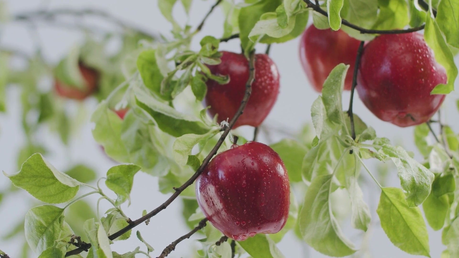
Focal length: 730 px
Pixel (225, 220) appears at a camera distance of 56 centimetres.
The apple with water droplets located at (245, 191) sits 56 centimetres from the camera.
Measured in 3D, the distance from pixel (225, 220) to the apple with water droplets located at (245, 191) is 3 centimetres.
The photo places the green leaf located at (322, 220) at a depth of 60 centimetres.
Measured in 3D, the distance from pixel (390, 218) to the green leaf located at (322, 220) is 6 centimetres.
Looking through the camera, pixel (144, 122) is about 67 centimetres away.
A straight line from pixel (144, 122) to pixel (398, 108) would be 23 centimetres long.
